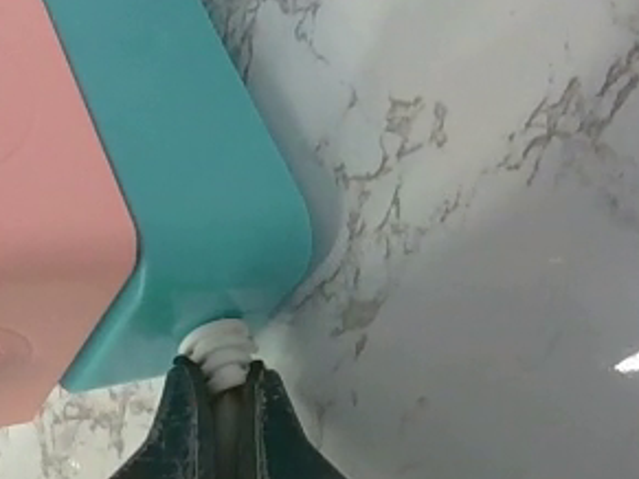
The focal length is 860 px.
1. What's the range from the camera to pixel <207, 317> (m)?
Pixel <207, 317> sits about 0.138m away.
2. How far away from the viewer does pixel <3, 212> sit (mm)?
Approximately 108mm.
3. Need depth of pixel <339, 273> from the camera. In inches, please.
Approximately 5.7in.
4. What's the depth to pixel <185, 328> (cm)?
Somewhere near 13.7cm.
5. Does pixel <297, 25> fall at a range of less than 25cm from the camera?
yes
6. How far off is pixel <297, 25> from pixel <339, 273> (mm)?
Just about 44mm.
